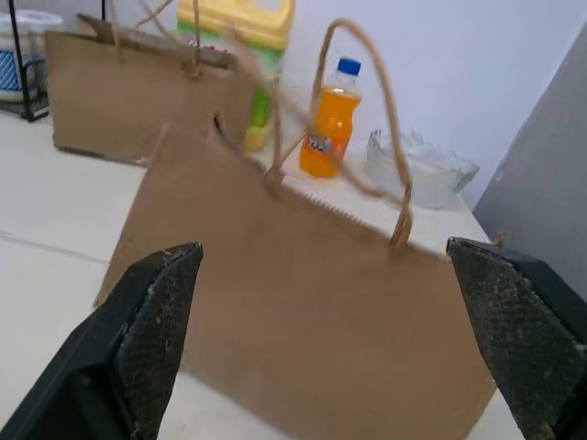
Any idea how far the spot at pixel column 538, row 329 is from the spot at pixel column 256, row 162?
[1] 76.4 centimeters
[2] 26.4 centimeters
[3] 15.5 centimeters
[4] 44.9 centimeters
3
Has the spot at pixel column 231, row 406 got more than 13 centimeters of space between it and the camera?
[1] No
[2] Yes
2
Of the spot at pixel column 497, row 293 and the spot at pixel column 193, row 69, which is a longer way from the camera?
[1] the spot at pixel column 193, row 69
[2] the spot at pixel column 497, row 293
1
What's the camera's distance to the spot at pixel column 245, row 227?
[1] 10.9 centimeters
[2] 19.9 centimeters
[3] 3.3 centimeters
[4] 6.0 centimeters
2
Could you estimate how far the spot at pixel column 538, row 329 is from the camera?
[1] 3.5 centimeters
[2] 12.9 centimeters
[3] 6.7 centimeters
3
